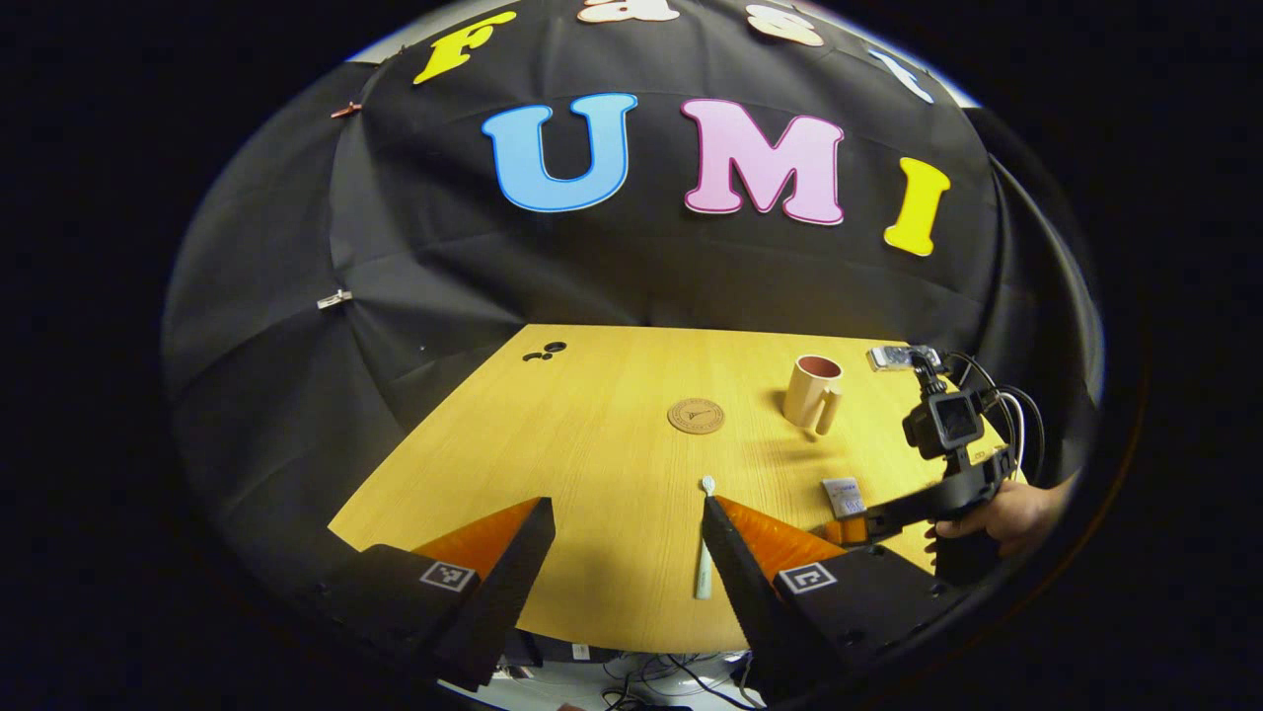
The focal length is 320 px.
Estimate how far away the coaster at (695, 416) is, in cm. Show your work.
True size ~ 9.0 cm
Opposite edges: (668, 416), (724, 416)
Apparent size = 724 - 668 = 56 px
Depth = focal length * true size / apparent size = 320 * 9.0 / 56 = 51.4 cm
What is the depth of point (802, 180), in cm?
47.1
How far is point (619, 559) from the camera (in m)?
0.260
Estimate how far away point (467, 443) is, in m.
0.414
